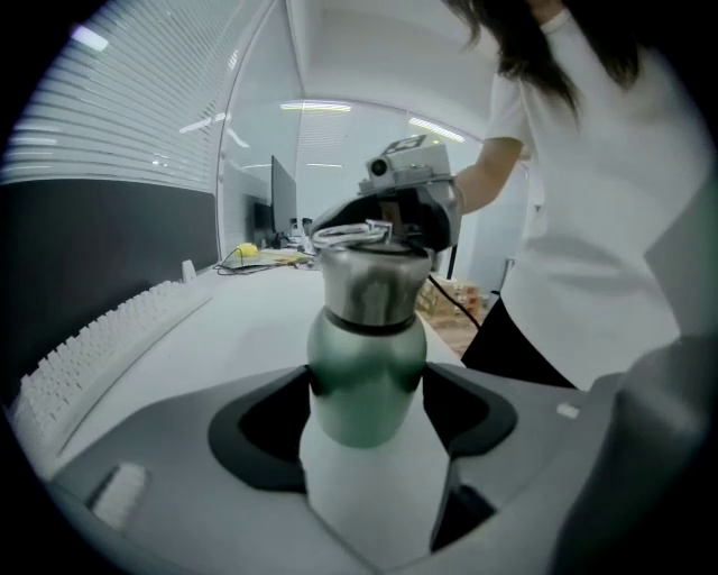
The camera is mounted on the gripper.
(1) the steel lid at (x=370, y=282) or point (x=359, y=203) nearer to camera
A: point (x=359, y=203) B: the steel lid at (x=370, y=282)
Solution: B
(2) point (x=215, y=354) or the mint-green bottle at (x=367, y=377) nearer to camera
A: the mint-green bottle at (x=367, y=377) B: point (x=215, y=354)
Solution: A
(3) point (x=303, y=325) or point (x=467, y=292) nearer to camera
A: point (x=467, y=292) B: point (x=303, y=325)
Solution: B
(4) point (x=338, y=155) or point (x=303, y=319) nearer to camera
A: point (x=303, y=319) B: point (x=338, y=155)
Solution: A
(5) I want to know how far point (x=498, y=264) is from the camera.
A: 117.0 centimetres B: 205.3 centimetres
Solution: B
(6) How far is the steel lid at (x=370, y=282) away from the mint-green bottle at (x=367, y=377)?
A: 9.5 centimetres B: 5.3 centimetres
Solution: B
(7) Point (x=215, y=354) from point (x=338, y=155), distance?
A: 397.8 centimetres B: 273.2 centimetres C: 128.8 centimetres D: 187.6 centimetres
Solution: D
